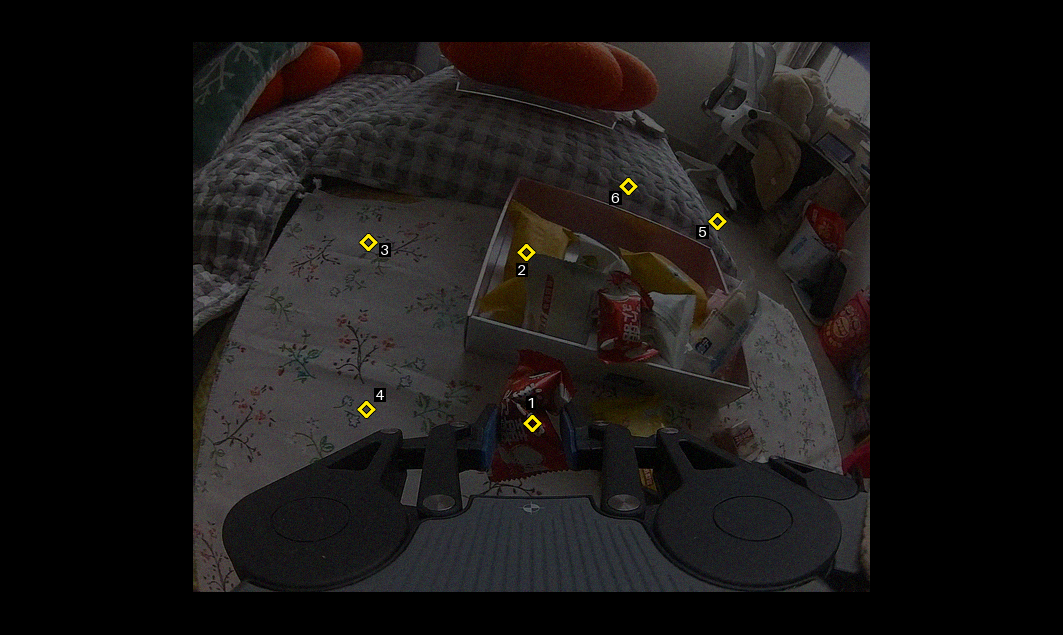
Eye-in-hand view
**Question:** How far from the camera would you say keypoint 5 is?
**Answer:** About 132.6 centimeters.

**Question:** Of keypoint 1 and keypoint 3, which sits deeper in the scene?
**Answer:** Keypoint 3.

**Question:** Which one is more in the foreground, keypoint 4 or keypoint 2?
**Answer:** Keypoint 4.

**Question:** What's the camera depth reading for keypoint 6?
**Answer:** About 33.5 centimeters.

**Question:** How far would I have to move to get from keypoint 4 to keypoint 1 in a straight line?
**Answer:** About 12.8 centimeters.

